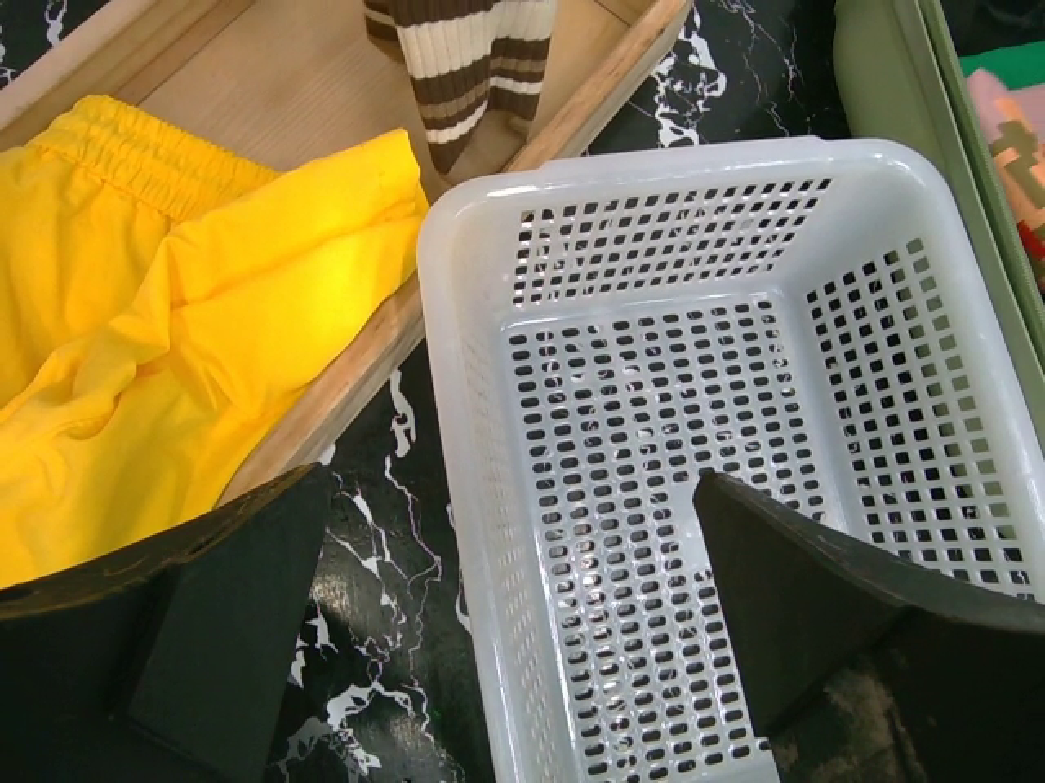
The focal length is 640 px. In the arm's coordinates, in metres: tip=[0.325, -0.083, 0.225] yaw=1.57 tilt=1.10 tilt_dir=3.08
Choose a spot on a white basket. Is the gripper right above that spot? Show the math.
White basket: pixel (760, 310)
Spot straight below the gripper: (486, 506)
Offset right in the image ~ 0.173 m
Offset up in the image ~ 0.128 m
Image right, in the arm's axes = (cos(yaw), sin(yaw)) = (cos(1.57), sin(1.57)) = (0.001, 1.000)
Image up, in the arm's axes = (-sin(yaw), cos(yaw)) = (-1.000, 0.001)
Move = offset right * image right + offset up * image up = 0.173 * (0.001, 1.000) + 0.128 * (-1.000, 0.001) = (-0.128, 0.173) m
Target = tip + move = (0.325, -0.083) + (-0.128, 0.173) = (0.197, 0.090) m
Length of the move = sqrt((-0.128)**2 + 0.173**2) = 0.215 m
Lined up (within 0.02 m)? 0.215 >= 0.02, so no
